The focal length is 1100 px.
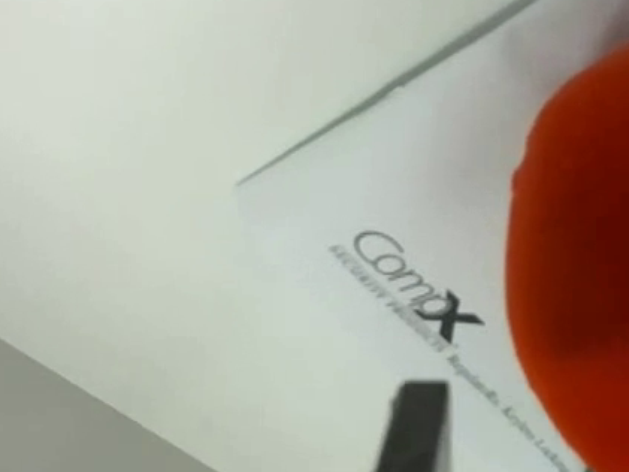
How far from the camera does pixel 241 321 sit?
0.28 m

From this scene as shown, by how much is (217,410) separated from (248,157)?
8.6 cm

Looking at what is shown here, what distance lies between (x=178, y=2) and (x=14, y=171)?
64 millimetres

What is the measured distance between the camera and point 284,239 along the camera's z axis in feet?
0.87

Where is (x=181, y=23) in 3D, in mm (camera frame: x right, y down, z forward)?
(-26, -43, 236)

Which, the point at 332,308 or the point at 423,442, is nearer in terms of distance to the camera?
the point at 423,442

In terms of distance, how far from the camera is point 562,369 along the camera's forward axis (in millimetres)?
180

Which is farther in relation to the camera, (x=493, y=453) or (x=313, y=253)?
(x=493, y=453)

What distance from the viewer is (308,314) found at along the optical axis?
278 mm

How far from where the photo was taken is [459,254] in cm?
25.4

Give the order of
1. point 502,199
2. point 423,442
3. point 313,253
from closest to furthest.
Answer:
point 423,442
point 502,199
point 313,253

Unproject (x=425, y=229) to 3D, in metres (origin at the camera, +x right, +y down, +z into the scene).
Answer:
(0.025, -0.002, 0.252)

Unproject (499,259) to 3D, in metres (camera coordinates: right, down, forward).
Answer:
(0.043, 0.005, 0.252)

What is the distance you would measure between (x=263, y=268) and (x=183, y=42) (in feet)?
0.20

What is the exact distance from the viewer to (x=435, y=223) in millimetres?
250

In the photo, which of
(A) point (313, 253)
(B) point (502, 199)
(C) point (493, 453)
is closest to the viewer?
(B) point (502, 199)

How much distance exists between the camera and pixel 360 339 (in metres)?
0.28

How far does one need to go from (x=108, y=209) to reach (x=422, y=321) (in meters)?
0.08

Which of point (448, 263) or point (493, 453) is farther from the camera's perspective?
point (493, 453)

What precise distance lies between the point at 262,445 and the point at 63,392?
5.4 cm

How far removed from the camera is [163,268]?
28.0cm

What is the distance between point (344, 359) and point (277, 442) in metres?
0.04

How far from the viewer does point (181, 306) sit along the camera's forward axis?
287 mm
